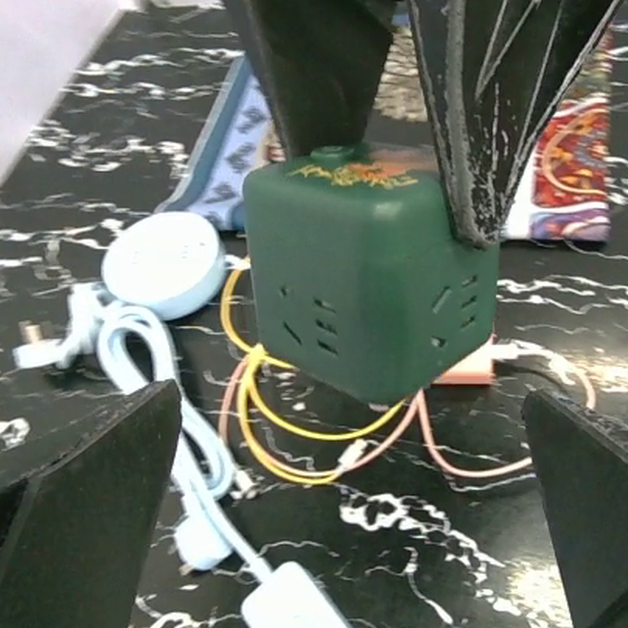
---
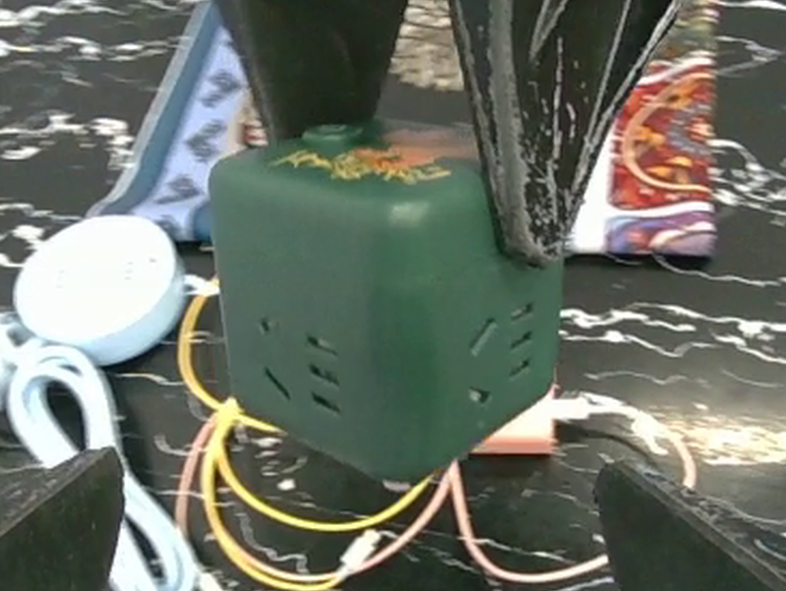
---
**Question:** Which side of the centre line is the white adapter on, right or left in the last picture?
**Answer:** left

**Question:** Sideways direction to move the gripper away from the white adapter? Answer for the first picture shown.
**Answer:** right

